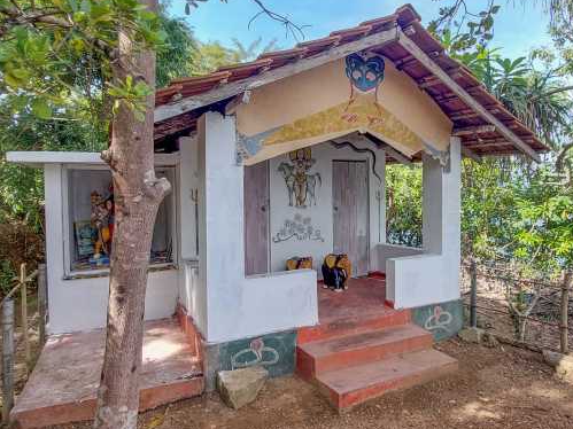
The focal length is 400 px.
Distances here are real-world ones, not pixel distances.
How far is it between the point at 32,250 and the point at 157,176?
5.12 m

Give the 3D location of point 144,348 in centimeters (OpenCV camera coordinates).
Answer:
(-167, 159, 487)

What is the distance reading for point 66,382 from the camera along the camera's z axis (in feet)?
13.6

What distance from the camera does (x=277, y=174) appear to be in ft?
20.9

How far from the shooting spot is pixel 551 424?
345cm

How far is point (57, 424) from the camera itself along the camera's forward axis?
3701mm

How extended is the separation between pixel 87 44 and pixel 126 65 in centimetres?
38

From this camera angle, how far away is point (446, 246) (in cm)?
539

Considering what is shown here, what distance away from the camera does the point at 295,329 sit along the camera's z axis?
4.47 metres

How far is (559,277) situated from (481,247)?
188 cm

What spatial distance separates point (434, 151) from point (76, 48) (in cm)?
442

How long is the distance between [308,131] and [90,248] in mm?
3941

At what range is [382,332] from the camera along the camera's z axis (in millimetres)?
4831

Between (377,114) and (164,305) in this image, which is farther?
(164,305)

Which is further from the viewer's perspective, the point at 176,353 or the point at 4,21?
the point at 176,353

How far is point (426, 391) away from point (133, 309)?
312 centimetres

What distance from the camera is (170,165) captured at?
609 centimetres

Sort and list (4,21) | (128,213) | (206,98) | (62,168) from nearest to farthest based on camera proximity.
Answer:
(4,21)
(128,213)
(206,98)
(62,168)

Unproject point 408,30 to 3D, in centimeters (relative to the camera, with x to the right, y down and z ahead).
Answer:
(137, -206, 436)

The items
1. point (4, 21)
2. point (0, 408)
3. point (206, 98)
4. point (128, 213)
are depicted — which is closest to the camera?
point (4, 21)

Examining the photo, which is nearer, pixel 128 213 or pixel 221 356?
pixel 128 213

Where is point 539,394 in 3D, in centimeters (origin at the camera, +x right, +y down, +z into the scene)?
(273, 194, 401)

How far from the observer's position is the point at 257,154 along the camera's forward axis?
14.1 feet
